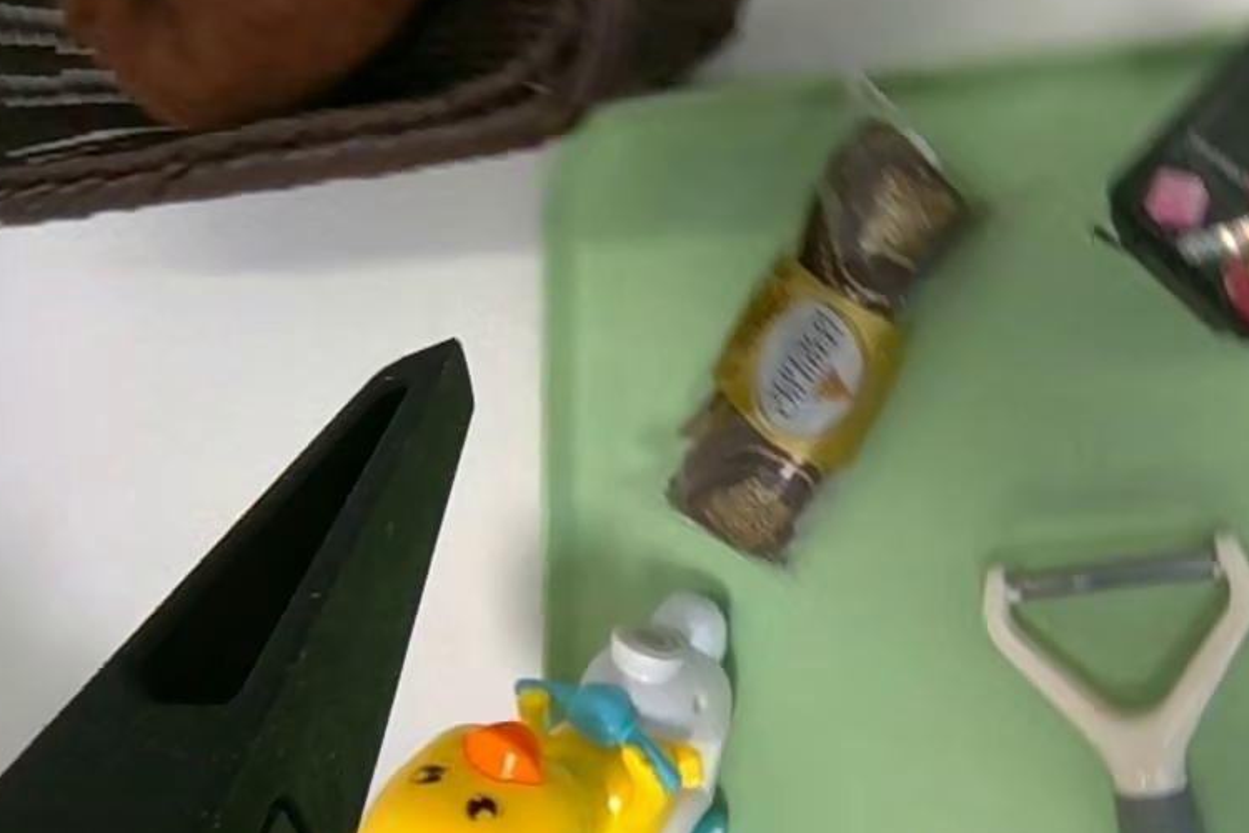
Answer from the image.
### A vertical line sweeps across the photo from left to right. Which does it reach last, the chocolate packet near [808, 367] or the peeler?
the peeler

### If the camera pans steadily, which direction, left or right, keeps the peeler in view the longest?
right

